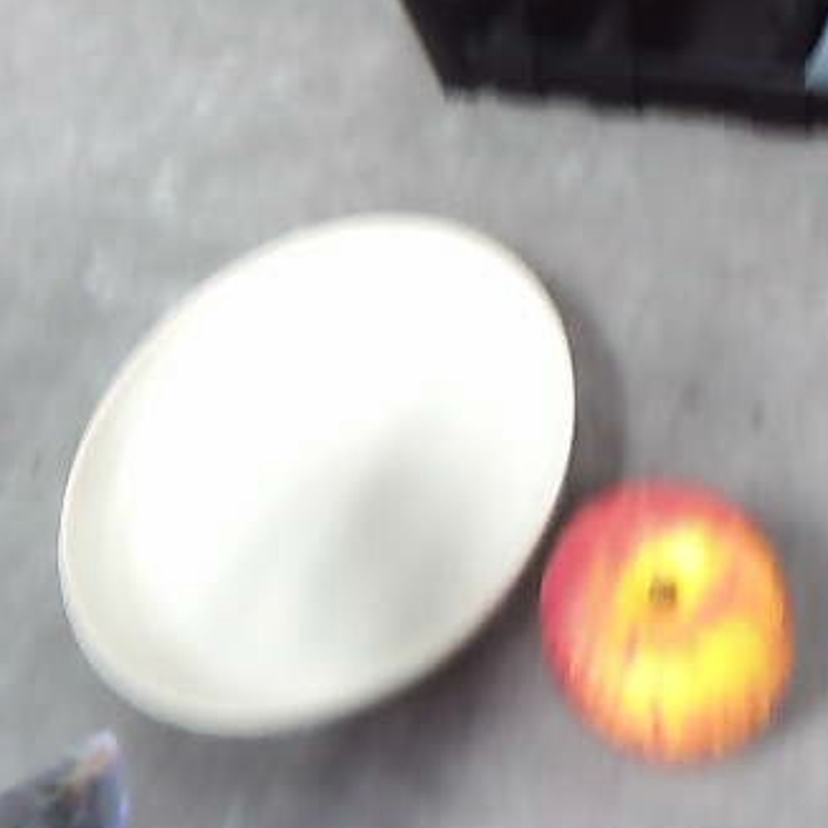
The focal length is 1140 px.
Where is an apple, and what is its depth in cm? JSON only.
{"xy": [667, 619], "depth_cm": 29.7}
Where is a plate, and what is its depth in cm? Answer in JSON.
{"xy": [317, 472], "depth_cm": 43.6}
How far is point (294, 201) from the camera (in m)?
0.507
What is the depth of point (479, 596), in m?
0.384
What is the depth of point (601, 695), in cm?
29.9
